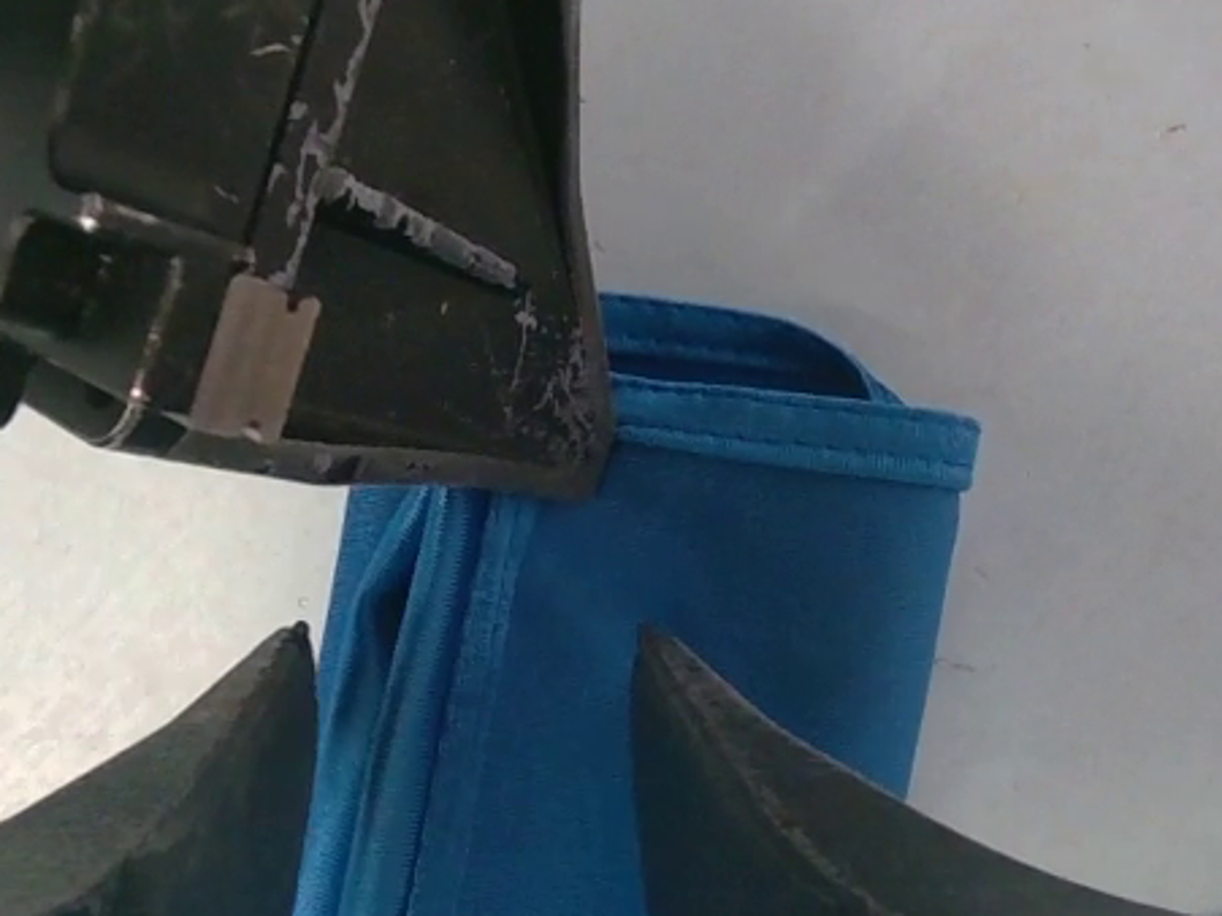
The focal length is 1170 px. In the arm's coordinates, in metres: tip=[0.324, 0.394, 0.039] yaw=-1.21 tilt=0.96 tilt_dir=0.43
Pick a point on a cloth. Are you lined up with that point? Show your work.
Cloth: at (762, 535)
Spot straight below the gripper: (471, 655)
Error right in the image ≈ 0.038 m
Error up in the image ≈ 0.016 m
Image right, in the arm's axes = (cos(yaw), sin(yaw)) = (cos(-1.21), sin(-1.21)) = (0.353, -0.936)
Image up, in the arm's axes = (-sin(yaw), cos(yaw)) = (0.936, 0.353)
Move = error right × image right + error up × image up = 0.038 × (0.353, -0.936) + 0.016 × (0.936, 0.353) = (0.028, -0.030) m
Goal = tip + move = (0.324, 0.394) + (0.028, -0.030) = (0.352, 0.364) m
Distance to move = √(0.028² + (-0.030)²) = 0.041 m
Lined up (within 0.02 m)? 0.041 ≥ 0.02, so no
